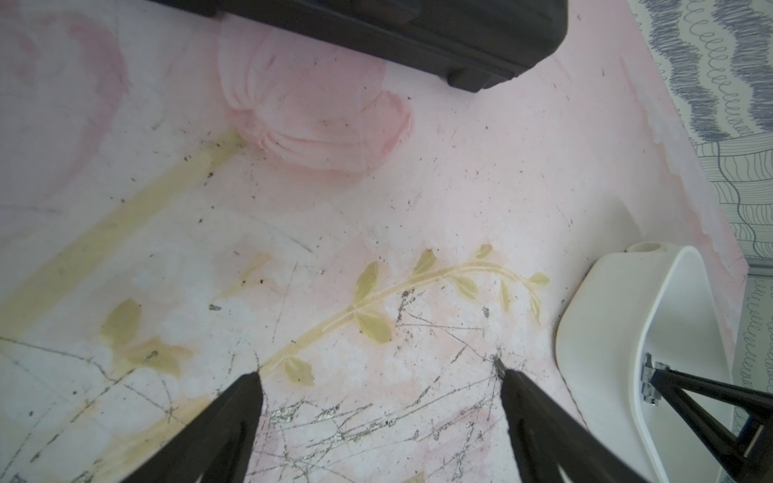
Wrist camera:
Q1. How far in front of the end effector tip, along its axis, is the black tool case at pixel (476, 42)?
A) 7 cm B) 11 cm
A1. B

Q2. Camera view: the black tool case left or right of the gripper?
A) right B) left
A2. A

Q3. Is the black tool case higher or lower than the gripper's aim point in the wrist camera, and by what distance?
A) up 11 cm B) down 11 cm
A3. A

